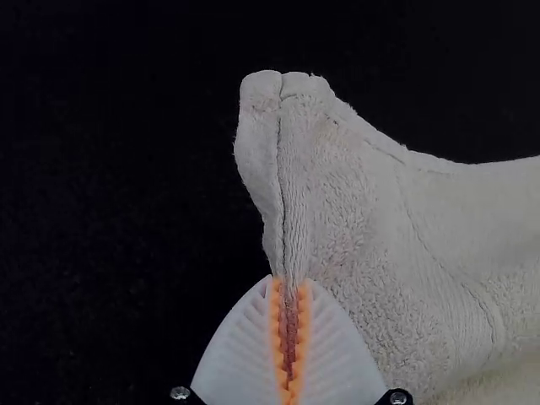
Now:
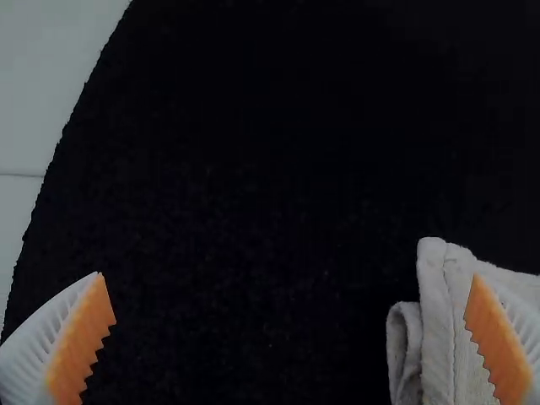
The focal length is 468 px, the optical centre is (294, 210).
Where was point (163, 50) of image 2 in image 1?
out of view
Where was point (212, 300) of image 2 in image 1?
out of view
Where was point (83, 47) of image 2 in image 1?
out of view
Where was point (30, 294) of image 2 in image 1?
out of view
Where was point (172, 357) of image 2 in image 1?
out of view
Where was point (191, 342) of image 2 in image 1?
out of view
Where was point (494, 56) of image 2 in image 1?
out of view
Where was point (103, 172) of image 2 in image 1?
out of view
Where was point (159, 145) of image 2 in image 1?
out of view
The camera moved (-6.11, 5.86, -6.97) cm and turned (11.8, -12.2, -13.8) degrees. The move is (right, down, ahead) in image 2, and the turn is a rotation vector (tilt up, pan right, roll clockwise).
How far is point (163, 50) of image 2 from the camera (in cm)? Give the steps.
Same point in image 1: out of view, so can't triangulate
Estimated depth: about 30.1 cm
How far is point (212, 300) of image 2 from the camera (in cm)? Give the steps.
Same point in image 1: out of view, so can't triangulate
Estimated depth: about 20.8 cm
